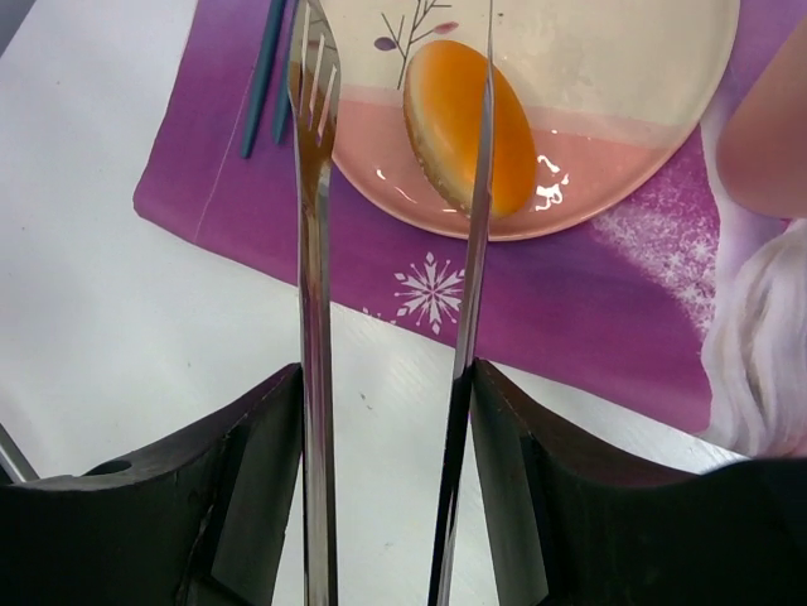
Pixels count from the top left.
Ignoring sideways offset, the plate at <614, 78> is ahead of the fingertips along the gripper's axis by 14.8 centimeters.
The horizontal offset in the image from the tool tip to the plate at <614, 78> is 10.3 centimeters to the right.
